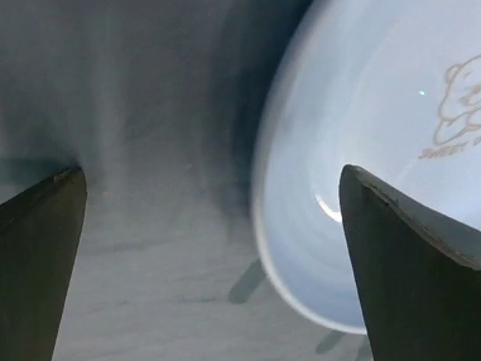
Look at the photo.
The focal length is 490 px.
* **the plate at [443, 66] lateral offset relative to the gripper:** Right 0.081 m.
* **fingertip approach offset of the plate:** 0.043 m.
